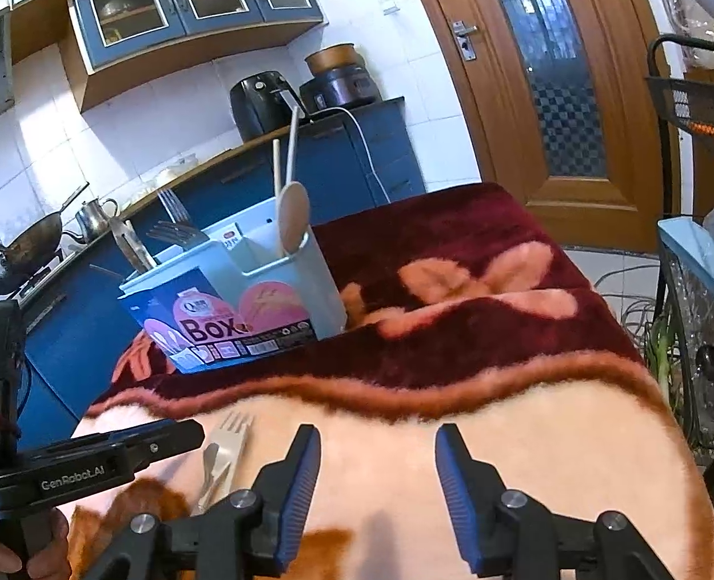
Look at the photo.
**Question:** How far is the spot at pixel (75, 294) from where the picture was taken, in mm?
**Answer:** 610 mm.

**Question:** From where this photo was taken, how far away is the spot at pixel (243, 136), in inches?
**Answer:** 50.0 in.

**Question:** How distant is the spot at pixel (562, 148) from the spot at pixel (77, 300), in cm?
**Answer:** 161.1 cm.

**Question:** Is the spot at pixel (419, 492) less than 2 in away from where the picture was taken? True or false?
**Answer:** False.

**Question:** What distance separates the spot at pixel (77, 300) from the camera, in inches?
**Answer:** 24.2 in.

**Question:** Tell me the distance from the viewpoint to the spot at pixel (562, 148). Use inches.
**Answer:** 44.2 in.

